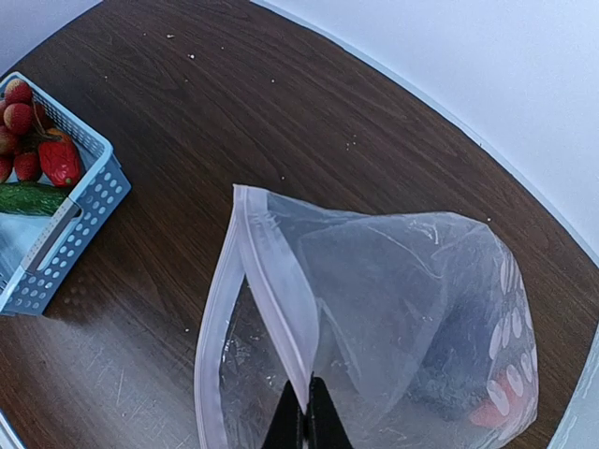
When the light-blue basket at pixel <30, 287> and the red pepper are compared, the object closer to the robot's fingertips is the light-blue basket.
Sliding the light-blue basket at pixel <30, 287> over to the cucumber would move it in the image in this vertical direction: up.
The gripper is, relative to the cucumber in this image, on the right.
